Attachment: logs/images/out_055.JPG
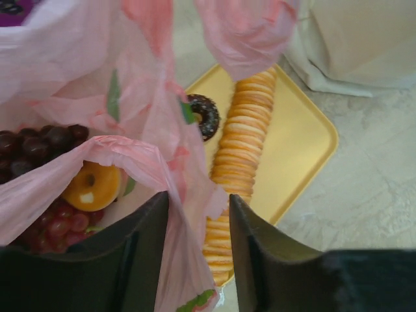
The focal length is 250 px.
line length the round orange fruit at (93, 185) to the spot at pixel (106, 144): 6.3 inches
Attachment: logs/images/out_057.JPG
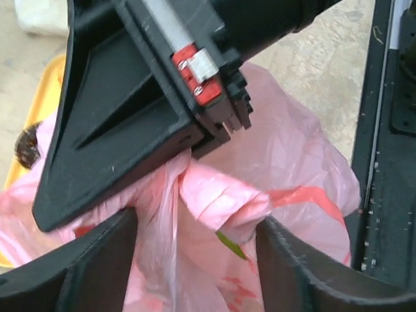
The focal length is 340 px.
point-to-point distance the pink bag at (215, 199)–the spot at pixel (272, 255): 1.1 inches
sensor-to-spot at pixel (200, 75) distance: 4.0 inches
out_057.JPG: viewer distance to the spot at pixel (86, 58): 5.4 inches
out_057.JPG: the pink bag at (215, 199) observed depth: 4.7 inches
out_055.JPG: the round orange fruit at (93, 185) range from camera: 10.8 inches
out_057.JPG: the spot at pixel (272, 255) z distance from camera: 4.2 inches
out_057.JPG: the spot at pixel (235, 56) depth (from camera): 4.2 inches
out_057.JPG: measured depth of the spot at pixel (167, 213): 5.4 inches
